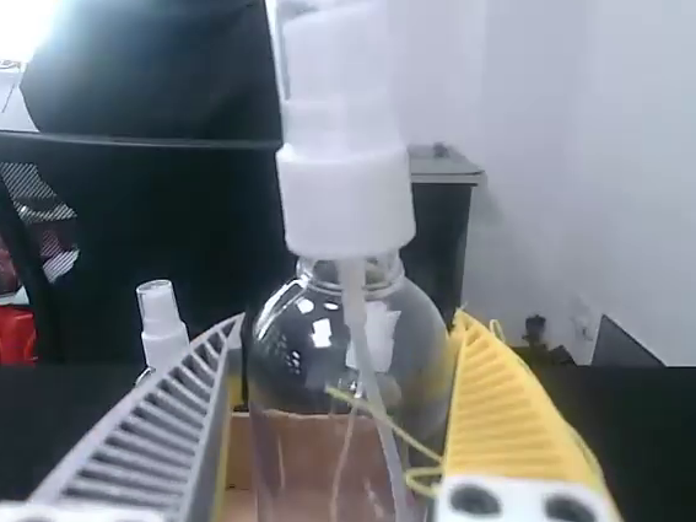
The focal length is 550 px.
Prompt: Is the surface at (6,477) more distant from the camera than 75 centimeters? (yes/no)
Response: No

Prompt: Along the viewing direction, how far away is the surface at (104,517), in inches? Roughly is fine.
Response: Around 3 inches.

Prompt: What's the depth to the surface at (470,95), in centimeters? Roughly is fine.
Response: I'd estimate 191 centimeters.

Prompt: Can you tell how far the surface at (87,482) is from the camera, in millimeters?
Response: About 79 millimeters.

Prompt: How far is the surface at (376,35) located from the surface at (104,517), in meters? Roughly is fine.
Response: Somewhere around 0.08 meters.

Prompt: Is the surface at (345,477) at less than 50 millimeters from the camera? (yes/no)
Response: No

